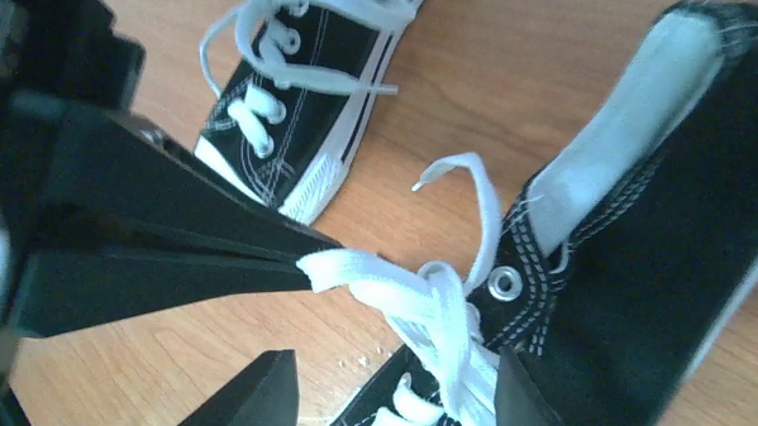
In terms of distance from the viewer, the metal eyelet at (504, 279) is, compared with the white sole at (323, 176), closer.
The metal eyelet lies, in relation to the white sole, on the right side of it in the image.
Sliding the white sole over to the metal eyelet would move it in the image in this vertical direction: down.
